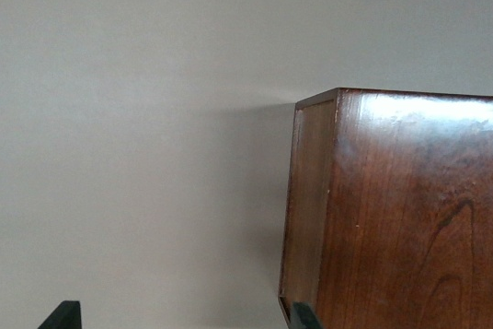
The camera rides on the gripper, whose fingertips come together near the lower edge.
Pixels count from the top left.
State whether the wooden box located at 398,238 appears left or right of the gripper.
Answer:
Right.
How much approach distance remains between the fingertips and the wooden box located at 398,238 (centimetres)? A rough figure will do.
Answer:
Approx. 24 cm.
